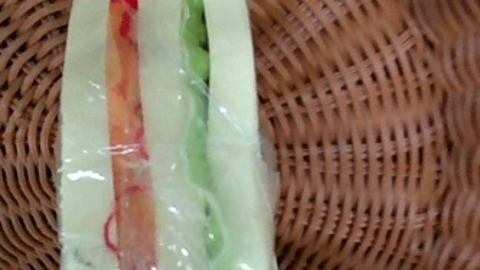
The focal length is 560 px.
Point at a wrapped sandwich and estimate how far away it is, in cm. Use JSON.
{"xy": [167, 228], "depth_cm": 12.6}
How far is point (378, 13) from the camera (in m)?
0.182
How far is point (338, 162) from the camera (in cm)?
19.5
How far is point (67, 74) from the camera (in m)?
0.137
